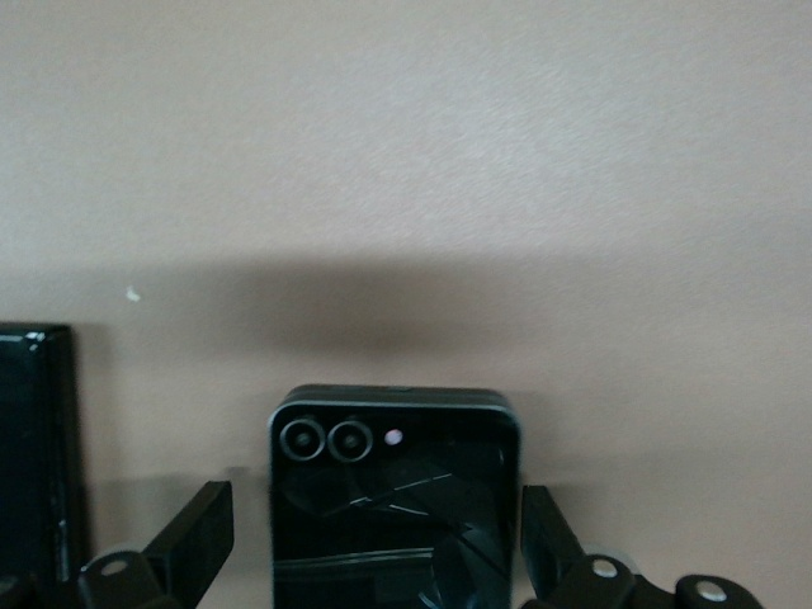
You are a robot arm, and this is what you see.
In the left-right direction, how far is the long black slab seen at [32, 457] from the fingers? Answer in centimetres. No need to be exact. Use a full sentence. The left-right offset of the long black slab seen at [32, 457] with respect to the end effector is 10 centimetres left.
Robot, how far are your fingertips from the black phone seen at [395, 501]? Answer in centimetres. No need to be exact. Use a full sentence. The Euclidean distance from the gripper fingertips to the black phone seen at [395, 501] is 3 centimetres.
